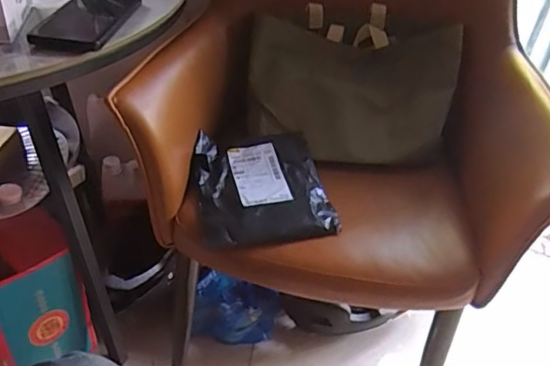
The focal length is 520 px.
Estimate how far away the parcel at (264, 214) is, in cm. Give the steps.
Edge pixels: (198, 213), (337, 213)
Actual size ≈ 21.1 cm
Size in the image = 337 − 198 = 139 px
Depth = focal length × actual size / size in the image = 520 × 21.1 / 139 = 78.9 cm
